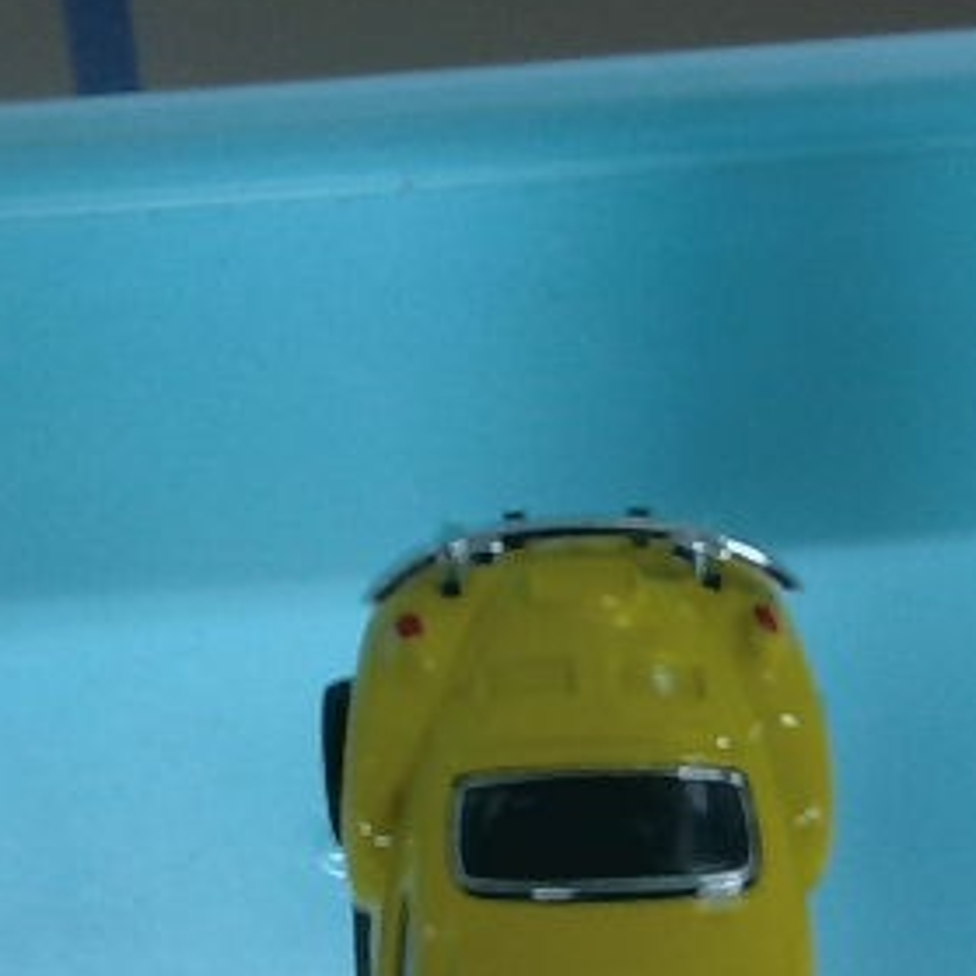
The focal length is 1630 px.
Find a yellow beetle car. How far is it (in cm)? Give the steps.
Pixel: (582, 778)
Edges: (365, 975), (809, 975)
Span in pixels = 809 − 365 = 444 px
Physical span ≈ 4.0 cm
Distance = focal length × physical span / span in pixels = 1630 × 4.0 / 444 = 14.7 cm
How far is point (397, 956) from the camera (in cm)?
14.7
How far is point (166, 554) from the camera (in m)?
0.27
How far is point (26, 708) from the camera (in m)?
0.27
